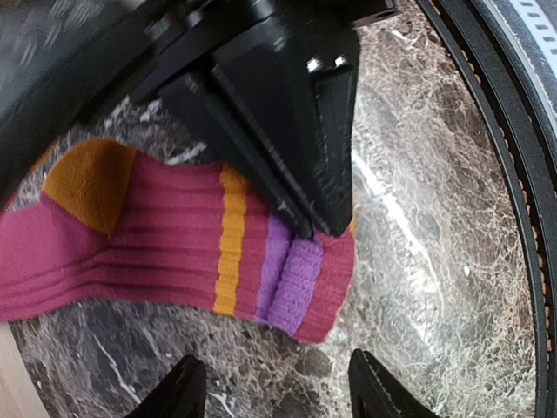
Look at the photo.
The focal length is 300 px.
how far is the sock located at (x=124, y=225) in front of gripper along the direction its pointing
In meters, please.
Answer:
0.056 meters forward.
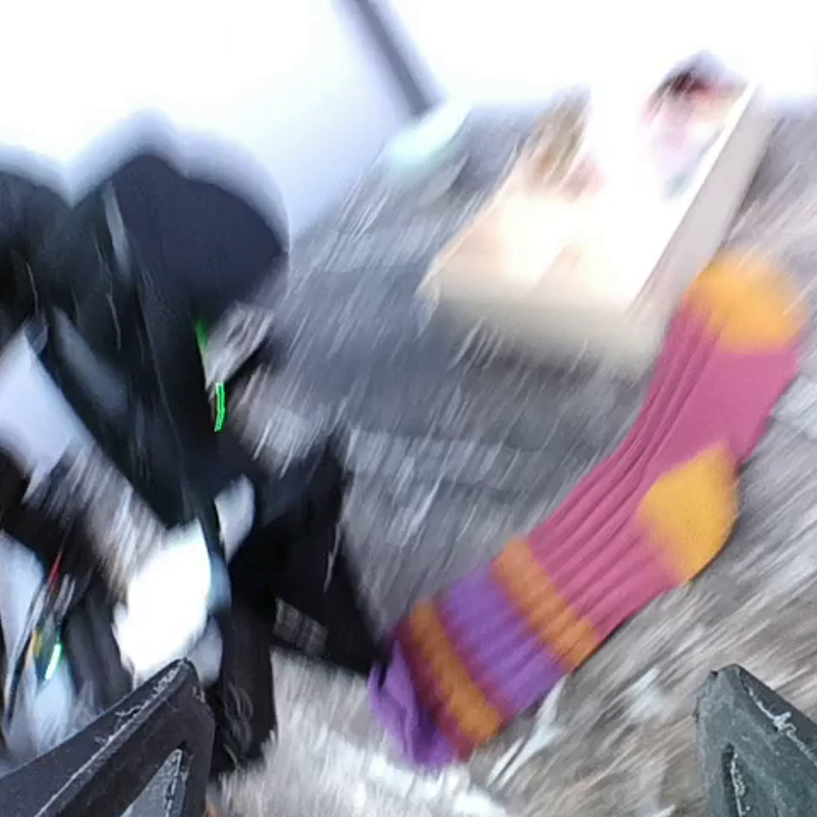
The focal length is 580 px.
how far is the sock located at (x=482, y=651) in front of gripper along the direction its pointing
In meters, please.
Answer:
0.120 meters forward.
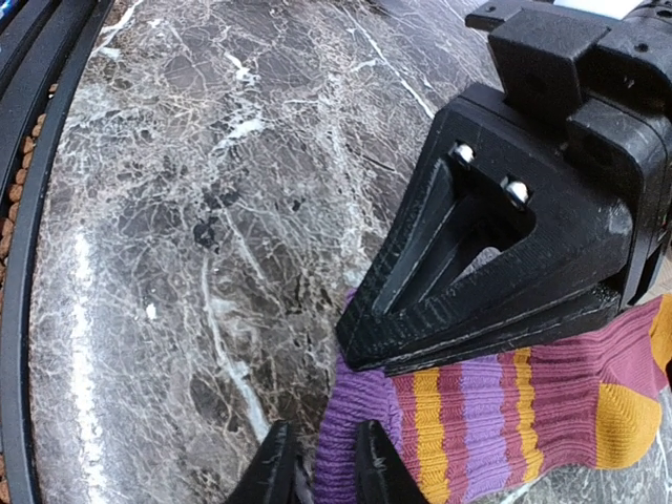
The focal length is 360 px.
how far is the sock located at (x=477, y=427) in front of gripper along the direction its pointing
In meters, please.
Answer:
0.011 meters forward.
